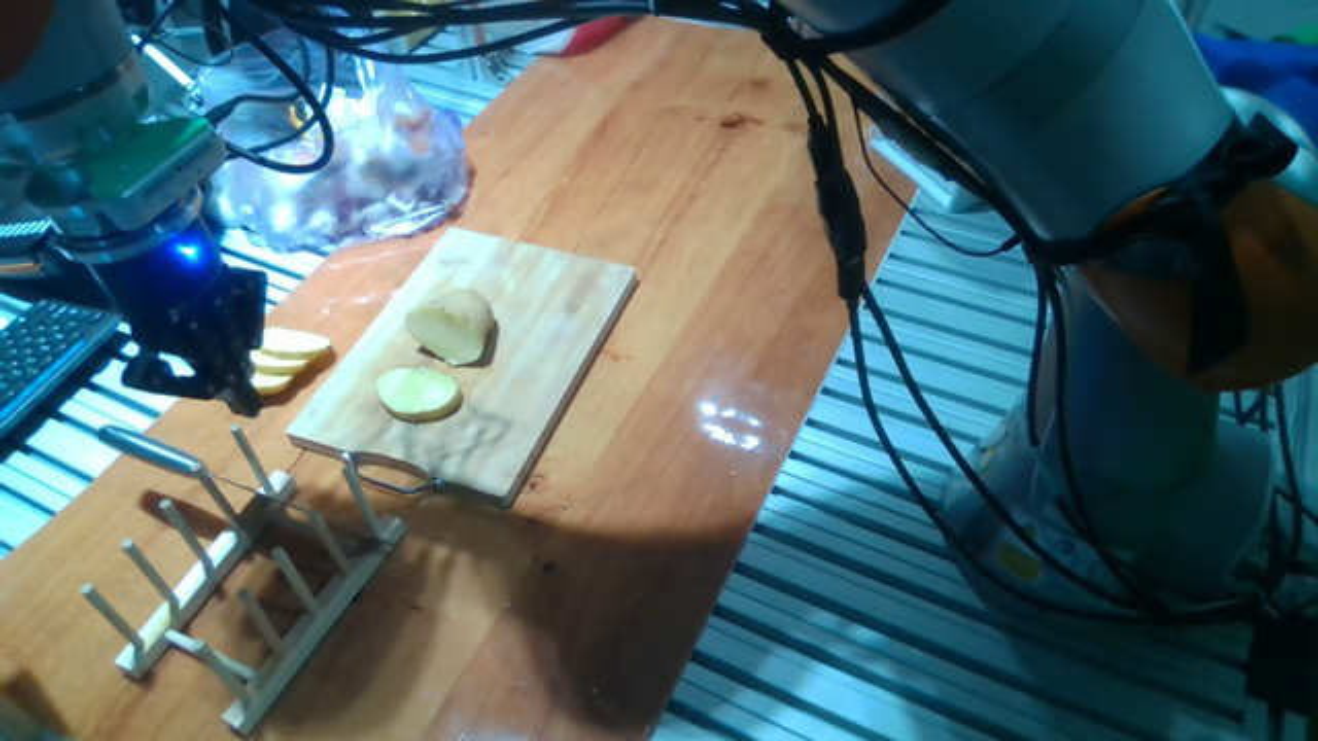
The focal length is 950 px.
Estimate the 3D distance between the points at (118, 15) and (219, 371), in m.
0.25
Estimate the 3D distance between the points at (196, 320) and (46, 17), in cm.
21.9
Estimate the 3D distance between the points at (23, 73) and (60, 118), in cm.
2.9
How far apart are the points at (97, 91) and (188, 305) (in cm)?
16.9
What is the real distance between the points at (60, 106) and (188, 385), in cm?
21.3
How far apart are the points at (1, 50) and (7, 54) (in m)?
0.003
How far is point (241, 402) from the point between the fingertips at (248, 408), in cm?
2.2
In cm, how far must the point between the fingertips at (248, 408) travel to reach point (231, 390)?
3.4
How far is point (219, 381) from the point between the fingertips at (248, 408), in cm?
5.1
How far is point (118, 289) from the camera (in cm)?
60.2
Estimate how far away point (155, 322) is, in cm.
62.3
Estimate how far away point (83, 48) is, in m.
0.50
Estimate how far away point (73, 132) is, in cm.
52.0
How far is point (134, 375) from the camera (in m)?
0.62
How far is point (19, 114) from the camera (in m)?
0.50
